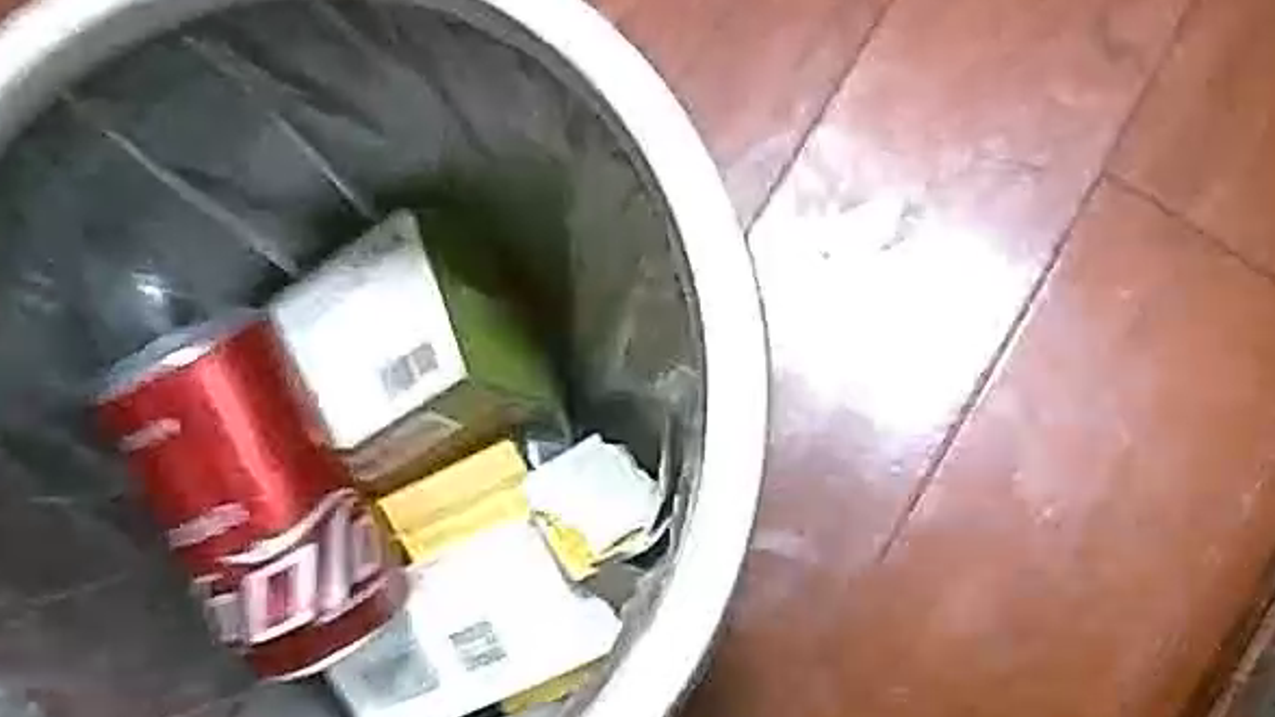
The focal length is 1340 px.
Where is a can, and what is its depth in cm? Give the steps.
Position in the image: (291, 562)
Endpoints: (165, 339), (342, 655)
Span in the image = √((342 − 165)² + (655 − 339)²) = 362 px
Physical span ≈ 11.2 cm
Depth = focal length × physical span / span in the image = 1340 × 11.2 / 362 = 41.5 cm
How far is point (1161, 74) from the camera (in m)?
0.534
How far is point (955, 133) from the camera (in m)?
0.550
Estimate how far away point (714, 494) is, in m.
0.278
